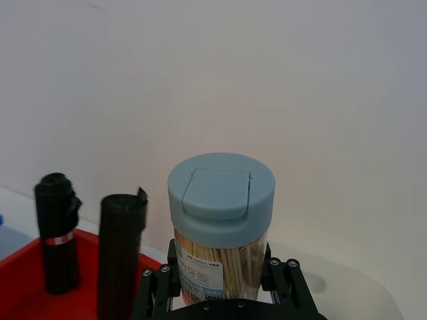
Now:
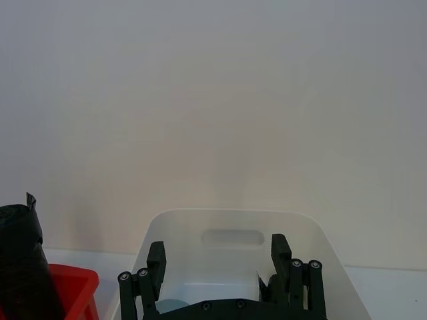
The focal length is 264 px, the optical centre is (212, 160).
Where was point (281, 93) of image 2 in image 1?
[383, 156]
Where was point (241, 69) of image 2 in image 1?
[349, 127]
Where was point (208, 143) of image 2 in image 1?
[297, 184]
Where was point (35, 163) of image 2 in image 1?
[140, 161]
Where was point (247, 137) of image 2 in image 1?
[336, 188]
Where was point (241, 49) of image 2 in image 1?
[354, 110]
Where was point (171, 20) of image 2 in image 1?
[298, 73]
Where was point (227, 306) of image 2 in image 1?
on the gripper
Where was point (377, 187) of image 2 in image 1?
out of view
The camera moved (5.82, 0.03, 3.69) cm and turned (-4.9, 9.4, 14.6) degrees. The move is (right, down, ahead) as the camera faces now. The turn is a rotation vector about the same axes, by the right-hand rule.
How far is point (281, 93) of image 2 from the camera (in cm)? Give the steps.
Match in image 1: (383, 156)
Lens distortion: small
Without the rotation = (383, 156) rotated by (4.9, -9.4, -14.6) degrees = (320, 100)
Parallax in x = 320 - 281 = 39 px
Pixels from centre = 320 - 212 = 108 px
Depth = (focal length * move right - pixels from centre * move ahead) / parallax = (264 * 5.82 - 108 * 3.69) / 39 = (1536.48 - 398.52) / 39 = 1137.96 / 39 = 29.2 cm
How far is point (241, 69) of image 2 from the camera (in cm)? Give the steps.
Match in image 1: (349, 127)
Lens distortion: small
Without the rotation = (349, 127) rotated by (4.9, -9.4, -14.6) degrees = (286, 80)
Parallax in x = 286 - 241 = 45 px
Pixels from centre = 286 - 212 = 74 px
Depth = (focal length * move right - pixels from centre * move ahead) / parallax = (264 * 5.82 - 74 * 3.69) / 45 = (1536.48 - 273.06) / 45 = 1263.42 / 45 = 28.1 cm
